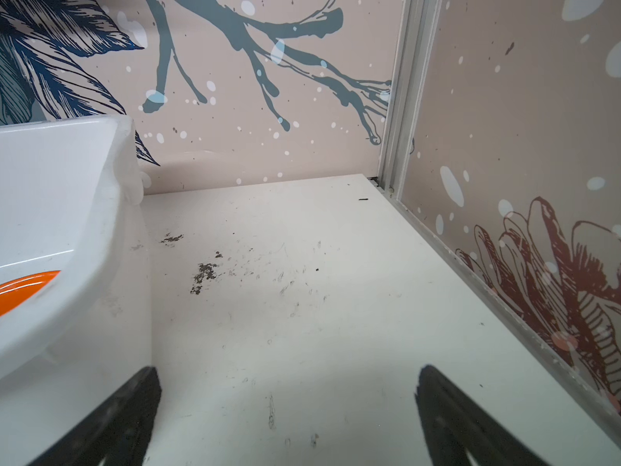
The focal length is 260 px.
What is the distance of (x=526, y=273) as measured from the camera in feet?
0.997

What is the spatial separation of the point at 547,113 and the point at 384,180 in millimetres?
278

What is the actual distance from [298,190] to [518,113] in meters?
0.297

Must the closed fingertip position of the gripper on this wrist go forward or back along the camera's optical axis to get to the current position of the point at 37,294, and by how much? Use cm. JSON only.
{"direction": "back", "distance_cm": 1.8}

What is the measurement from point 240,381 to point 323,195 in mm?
309

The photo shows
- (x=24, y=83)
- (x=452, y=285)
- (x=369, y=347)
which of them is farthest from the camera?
(x=24, y=83)

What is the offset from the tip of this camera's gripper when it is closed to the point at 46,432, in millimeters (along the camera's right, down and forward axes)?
(-101, 29, 6)

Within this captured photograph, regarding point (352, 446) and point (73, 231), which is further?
point (73, 231)

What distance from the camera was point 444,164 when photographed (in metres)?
0.400

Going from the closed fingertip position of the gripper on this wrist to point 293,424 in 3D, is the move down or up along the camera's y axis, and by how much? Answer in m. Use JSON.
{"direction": "down", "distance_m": 0.075}

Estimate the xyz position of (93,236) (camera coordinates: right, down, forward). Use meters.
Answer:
(-0.092, 0.001, 0.102)

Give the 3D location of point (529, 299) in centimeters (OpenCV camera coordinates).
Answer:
(23.4, 6.7, 30.5)

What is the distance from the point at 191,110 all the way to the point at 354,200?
0.985 ft

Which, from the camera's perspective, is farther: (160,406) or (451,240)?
(451,240)

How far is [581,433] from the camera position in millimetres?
192

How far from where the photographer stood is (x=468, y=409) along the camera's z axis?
0.076m

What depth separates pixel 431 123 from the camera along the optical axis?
1.373 feet

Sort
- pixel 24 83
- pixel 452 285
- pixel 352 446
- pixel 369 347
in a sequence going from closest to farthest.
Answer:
pixel 352 446 < pixel 369 347 < pixel 452 285 < pixel 24 83

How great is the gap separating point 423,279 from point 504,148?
160mm

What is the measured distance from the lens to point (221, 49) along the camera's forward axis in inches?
14.94

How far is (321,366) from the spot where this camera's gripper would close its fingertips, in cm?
13.3

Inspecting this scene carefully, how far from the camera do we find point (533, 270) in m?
0.295

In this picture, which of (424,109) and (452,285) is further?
(424,109)

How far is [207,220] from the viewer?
0.382 m

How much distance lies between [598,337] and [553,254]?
0.071 m

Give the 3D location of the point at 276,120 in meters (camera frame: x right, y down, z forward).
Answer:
(-0.061, -0.183, 0.451)

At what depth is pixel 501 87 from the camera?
0.975 feet
